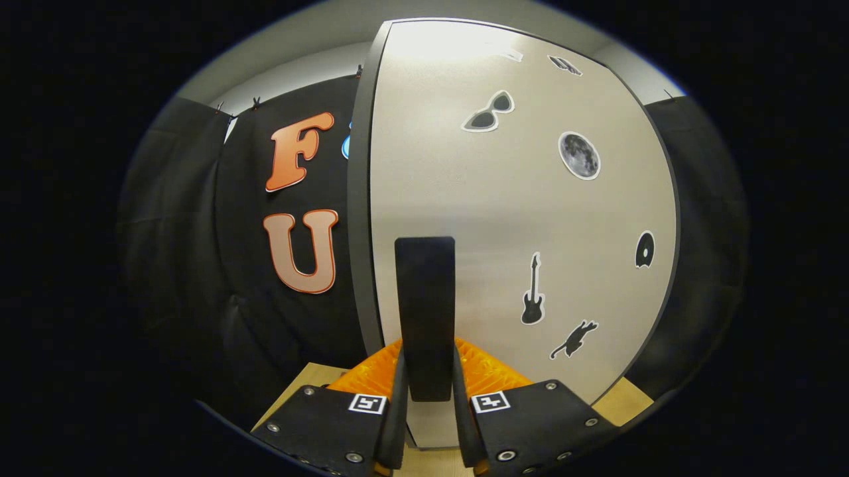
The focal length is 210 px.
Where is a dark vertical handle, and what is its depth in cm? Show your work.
Pixel: (422, 252)
Edges: (400, 320), (454, 318)
Size in the image = √((454 - 400)² + (320 - 318)²) = 54 px
Real size ≈ 3.2 cm
Depth = focal length × real size / size in the image = 210 × 3.2 / 54 = 12.4 cm
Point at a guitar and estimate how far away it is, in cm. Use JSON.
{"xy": [534, 313], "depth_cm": 15.9}
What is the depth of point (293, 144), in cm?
60.7
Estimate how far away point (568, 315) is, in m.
0.158
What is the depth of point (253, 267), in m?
0.684
